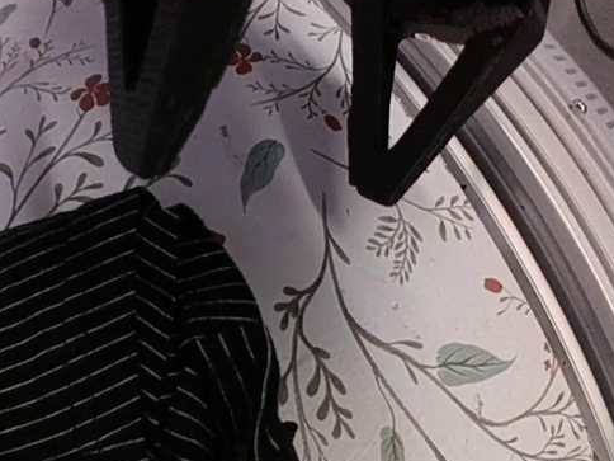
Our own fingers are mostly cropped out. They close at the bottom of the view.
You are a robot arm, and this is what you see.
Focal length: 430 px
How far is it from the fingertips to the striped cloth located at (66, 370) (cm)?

5.3

